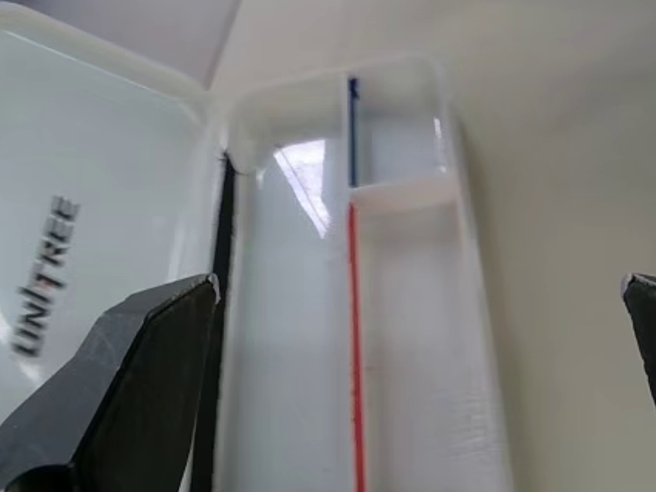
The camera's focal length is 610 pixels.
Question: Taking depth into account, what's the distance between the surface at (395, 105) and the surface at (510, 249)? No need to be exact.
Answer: They're about 81 mm apart.

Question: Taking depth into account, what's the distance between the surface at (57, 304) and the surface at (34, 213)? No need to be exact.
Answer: They're about 30 mm apart.

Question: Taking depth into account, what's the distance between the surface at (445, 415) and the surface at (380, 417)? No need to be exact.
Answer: They're about 20 mm apart.

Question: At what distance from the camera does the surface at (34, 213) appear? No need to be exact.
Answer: 192 mm or so.

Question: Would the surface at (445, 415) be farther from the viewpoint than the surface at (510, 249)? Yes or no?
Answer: No

